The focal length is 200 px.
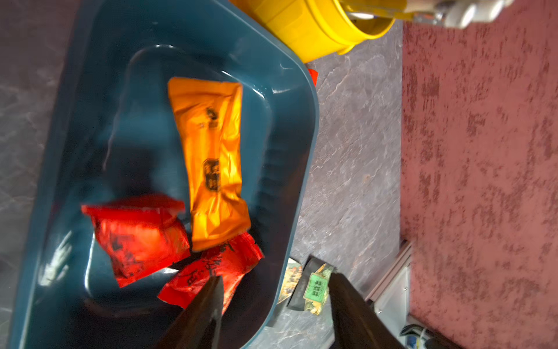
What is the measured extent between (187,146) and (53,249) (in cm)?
9.0

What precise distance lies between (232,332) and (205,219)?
10.3 centimetres

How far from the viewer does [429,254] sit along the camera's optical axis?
53.7 centimetres

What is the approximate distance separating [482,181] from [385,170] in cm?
19.3

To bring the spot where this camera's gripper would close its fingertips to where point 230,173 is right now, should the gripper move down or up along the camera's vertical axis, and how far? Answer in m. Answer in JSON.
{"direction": "up", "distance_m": 0.050}

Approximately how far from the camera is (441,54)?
0.387 metres

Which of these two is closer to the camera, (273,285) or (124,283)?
(124,283)

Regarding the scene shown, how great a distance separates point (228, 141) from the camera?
0.170 metres

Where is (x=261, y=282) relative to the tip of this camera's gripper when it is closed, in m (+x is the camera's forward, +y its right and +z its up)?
(0.103, -0.015, -0.053)

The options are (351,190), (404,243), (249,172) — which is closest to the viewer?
(249,172)

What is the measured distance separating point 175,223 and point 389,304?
62.6 cm

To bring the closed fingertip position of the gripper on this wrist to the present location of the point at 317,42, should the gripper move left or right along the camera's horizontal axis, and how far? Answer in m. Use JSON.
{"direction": "right", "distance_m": 0.030}

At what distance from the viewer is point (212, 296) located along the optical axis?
8.0cm

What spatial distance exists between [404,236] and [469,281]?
0.157 metres

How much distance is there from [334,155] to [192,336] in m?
0.283

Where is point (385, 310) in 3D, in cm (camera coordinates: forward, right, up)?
(52.6, 29.1, -34.4)

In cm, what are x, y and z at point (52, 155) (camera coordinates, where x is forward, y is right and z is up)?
(8.8, -10.1, 0.8)

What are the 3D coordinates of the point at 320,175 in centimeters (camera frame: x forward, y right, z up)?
(29.7, 6.6, -0.3)

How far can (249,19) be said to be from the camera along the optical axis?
132 mm

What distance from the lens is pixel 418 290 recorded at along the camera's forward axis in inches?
23.60

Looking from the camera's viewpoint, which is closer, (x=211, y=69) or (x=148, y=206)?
(x=148, y=206)

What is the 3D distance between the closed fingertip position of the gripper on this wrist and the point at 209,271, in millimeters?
88

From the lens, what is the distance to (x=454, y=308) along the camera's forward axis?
53.2 cm

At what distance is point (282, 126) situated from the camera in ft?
0.694

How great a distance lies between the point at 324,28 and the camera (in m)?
0.128

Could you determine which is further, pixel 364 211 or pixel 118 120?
pixel 364 211

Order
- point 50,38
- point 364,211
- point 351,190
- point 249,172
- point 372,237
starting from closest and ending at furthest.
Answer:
point 50,38 → point 249,172 → point 351,190 → point 364,211 → point 372,237
